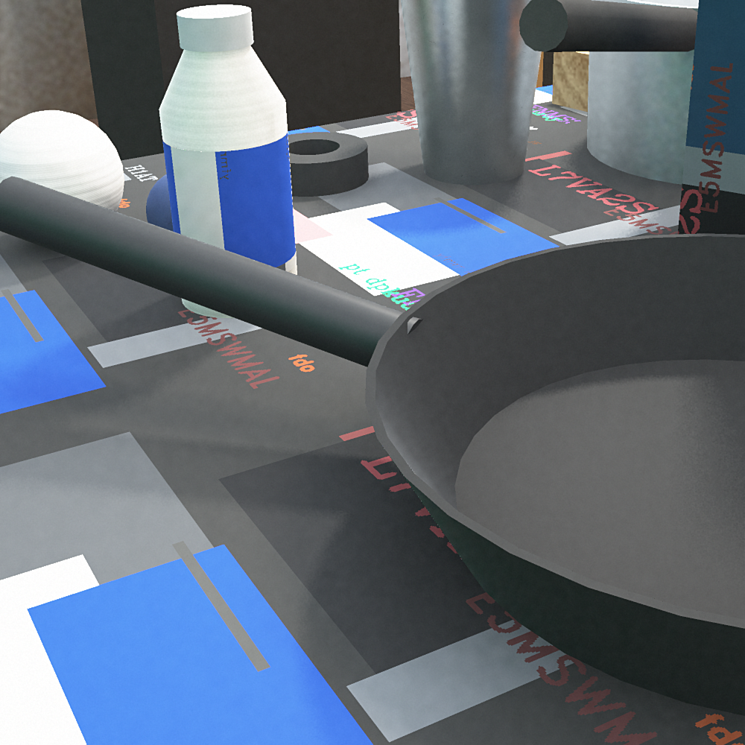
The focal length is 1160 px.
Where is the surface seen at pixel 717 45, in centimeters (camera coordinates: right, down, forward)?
(14.3, -13.5, 48.0)

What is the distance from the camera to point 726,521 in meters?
0.349

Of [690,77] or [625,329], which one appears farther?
[690,77]

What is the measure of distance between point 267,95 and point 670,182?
0.270m

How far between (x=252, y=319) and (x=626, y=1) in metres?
0.336

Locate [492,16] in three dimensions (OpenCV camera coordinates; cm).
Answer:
(6.2, -18.5, 60.3)

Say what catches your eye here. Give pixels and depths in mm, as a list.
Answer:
- bottle [227,143]: 468 mm

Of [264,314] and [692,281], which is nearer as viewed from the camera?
[264,314]

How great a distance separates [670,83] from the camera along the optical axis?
0.623m

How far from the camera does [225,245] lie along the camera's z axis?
19.21 inches

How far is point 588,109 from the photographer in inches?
27.48

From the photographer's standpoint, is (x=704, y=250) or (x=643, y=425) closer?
(x=643, y=425)

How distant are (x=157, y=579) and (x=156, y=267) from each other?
0.125 m

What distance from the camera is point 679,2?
74.4 cm

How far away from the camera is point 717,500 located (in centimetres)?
35.9

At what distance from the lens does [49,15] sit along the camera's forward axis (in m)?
3.050

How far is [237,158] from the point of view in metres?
0.472

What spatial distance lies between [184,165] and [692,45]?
0.283 m
